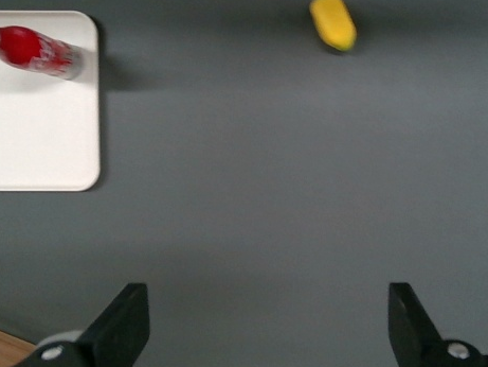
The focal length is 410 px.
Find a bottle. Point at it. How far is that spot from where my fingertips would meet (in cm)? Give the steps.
Where the fingertips would meet: pixel (264, 290), depth ≈ 15.5 cm
Bottle: pixel (22, 48), depth ≈ 48.3 cm
Forward = object depth - fingertip depth = 48.3 - 15.5 = 32.8 cm
Right of the fingertips ≈ -30.9 cm
Down from the fingertips ≈ -17.5 cm
Distance = sqrt(forward^2 + right^2 + down^2) = sqrt(32.8^2 + (-30.9)^2 + (-17.5)^2) = 48.3 cm
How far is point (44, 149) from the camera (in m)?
0.61
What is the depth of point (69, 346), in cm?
10.6
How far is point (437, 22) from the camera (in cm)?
62.5
